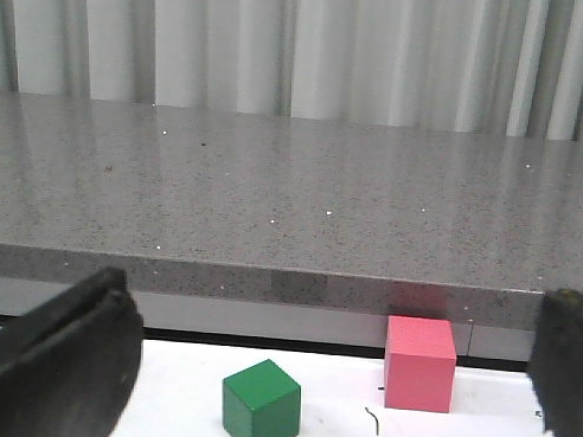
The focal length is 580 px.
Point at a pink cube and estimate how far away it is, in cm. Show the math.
Position in the image: (418, 361)
Endpoints: (415, 408), (424, 319)
Apparent span = √((424 − 415)² + (408 − 319)²) = 89 px
Actual span ≈ 8.1 cm
Depth = focal length × actual span ÷ apparent span = 580 × 8.1 ÷ 89 = 52.8 cm
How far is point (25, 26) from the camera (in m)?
1.145
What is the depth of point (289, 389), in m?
0.480
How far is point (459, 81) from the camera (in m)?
1.141
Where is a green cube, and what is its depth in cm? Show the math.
Position in the image: (261, 396)
Endpoints: (224, 426), (300, 388)
Apparent span = √((300 − 224)² + (426 − 388)²) = 85 px
Actual span ≈ 7.5 cm
Depth = focal length × actual span ÷ apparent span = 580 × 7.5 ÷ 85 = 51.2 cm
